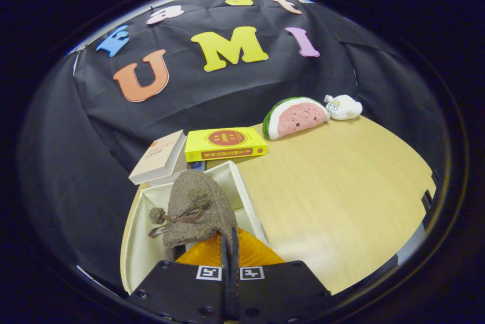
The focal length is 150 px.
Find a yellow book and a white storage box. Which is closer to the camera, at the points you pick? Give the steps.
Yellow book: pixel (222, 143), depth ≈ 45.6 cm
White storage box: pixel (142, 253), depth ≈ 14.6 cm
Comparison: 14.6 < 45.6
Closer to the camera: white storage box
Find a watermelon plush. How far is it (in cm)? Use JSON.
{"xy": [297, 113], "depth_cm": 47.4}
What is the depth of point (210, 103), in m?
0.689
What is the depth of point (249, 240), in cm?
11.3
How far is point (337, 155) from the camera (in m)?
0.384
